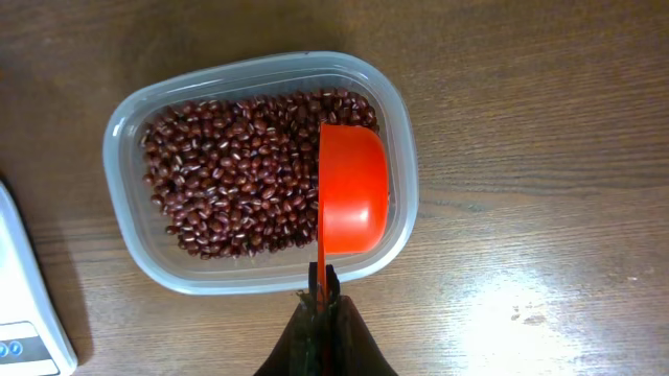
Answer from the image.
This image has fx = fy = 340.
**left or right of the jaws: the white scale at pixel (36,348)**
left

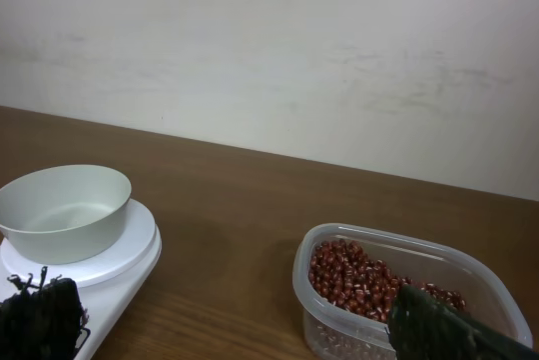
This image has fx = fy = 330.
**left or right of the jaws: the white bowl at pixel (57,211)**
left

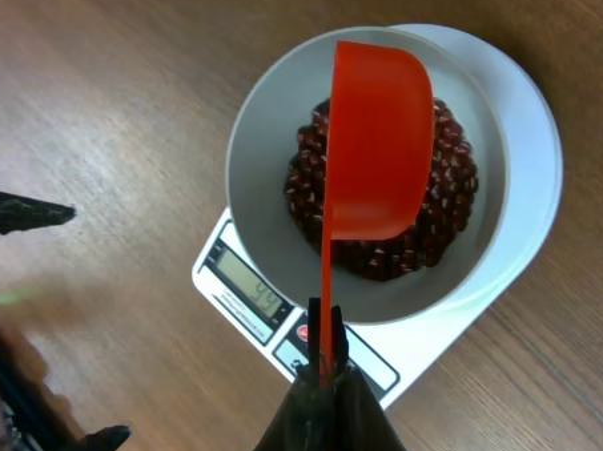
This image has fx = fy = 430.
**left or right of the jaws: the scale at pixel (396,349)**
right

